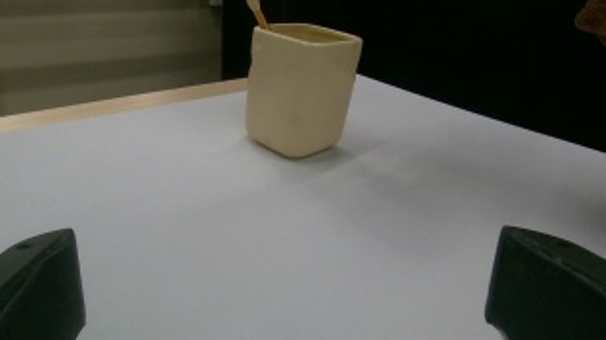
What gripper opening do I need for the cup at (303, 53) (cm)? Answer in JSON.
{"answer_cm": 9.7}
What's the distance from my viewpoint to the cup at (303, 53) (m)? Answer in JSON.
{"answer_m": 0.357}
